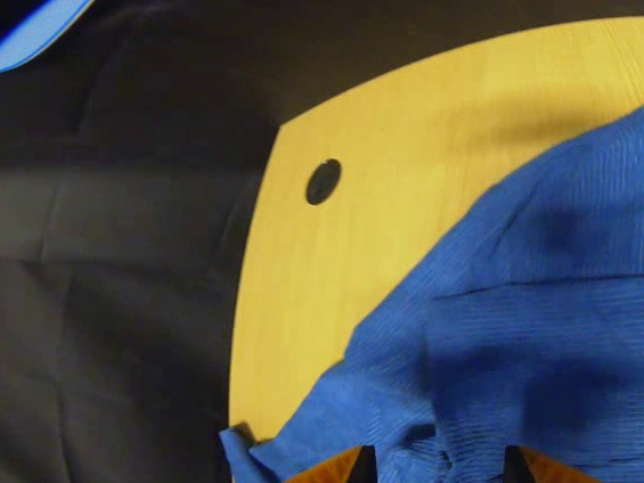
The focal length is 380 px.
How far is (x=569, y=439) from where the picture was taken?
0.109 m

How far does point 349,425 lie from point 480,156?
226 millimetres

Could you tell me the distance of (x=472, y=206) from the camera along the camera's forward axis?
203 mm

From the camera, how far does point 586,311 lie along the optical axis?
0.128 meters

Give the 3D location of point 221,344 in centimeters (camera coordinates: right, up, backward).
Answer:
(-21.8, -22.7, -71.2)

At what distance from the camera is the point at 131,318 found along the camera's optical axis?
633 mm

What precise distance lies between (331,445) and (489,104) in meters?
0.309

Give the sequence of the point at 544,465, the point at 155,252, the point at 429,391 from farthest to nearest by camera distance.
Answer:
1. the point at 155,252
2. the point at 429,391
3. the point at 544,465

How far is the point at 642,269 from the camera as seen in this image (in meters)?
0.116

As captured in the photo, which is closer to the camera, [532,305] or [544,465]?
[544,465]

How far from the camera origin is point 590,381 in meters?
0.114

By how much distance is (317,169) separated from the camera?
0.367m

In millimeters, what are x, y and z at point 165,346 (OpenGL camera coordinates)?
(-343, -224, -692)

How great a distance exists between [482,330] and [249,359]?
0.891 feet

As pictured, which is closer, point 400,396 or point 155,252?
point 400,396

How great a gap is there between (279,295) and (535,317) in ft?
0.809

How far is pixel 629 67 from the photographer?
0.153 m

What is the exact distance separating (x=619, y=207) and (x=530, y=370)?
104 millimetres

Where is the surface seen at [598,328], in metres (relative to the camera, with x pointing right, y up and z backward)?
(0.120, -0.040, -0.121)

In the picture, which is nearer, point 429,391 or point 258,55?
point 429,391

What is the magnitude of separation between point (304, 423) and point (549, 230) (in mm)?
239

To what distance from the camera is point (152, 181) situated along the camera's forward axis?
0.485m

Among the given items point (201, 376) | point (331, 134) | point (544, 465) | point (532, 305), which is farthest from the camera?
point (201, 376)
